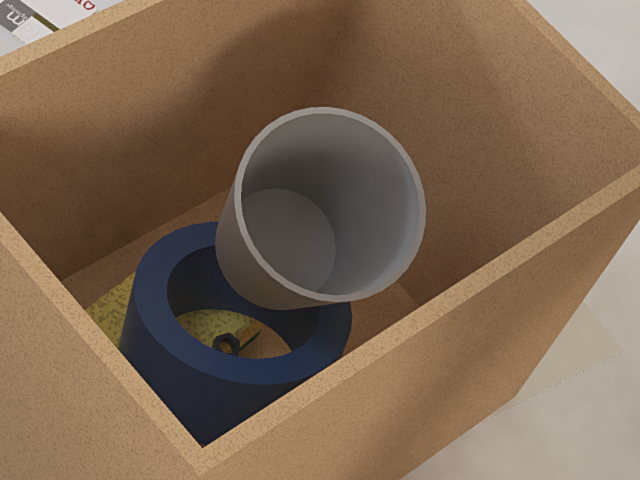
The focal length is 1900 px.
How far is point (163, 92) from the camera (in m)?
0.91
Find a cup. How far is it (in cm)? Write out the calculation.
Location: (320, 212)
Edge pixels: (220, 219), (423, 191)
Span in the image = √((423 - 220)² + (219 - 191)²) = 205 px
True span ≈ 9.5 cm
Distance from the camera = focal length · true span / span in the image = 1900 · 9.5 / 205 = 88.0 cm
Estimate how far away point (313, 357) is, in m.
0.90
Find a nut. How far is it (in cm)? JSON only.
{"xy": [228, 340], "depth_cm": 96.7}
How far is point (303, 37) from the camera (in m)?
0.98
